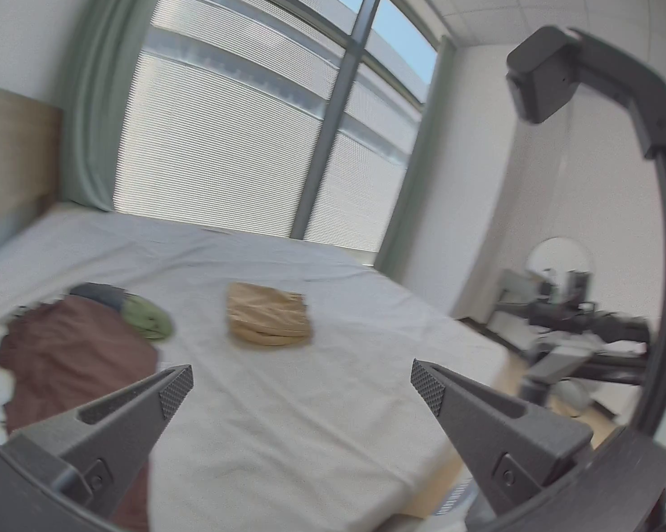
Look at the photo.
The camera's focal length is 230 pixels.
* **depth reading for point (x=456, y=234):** 2.04 meters.
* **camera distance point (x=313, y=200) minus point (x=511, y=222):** -0.52 meters.
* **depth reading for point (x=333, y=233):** 2.04 meters.
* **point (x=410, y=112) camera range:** 2.11 meters.
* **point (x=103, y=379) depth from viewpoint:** 0.23 meters.
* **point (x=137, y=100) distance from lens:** 0.78 meters.
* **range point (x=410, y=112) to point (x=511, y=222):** 1.58 meters.
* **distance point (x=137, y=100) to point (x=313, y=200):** 1.32 meters.
